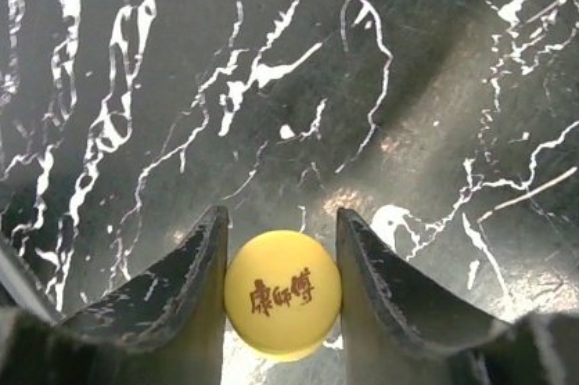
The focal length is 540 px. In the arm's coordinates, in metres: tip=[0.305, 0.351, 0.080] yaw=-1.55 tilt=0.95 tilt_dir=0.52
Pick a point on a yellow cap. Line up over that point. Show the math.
Yellow cap: at (283, 279)
Where the gripper would land: (388, 193)
Gap right in the image ~ 0.014 m (measured parallel to the ground, though from here the point appears left of the landing spot)
Gap up in the image ~ -0.007 m
Image right, in the arm's axes = (cos(yaw), sin(yaw)) = (cos(-1.55), sin(-1.55)) = (0.021, -1.000)
Image up, in the arm's axes = (-sin(yaw), cos(yaw)) = (1.000, 0.021)
Move = gap right * image right + gap up * image up = 0.014 * (0.021, -1.000) + (-0.007) * (1.000, 0.021) = (-0.007, -0.014) m
New position = tip + move = (0.305, 0.351) + (-0.007, -0.014) = (0.298, 0.337) m
Length of the move = sqrt((-0.007)**2 + (-0.014)**2) = 0.016 m
Lined up before moving (within 0.02 m)? 0.016 < 0.02, so yes
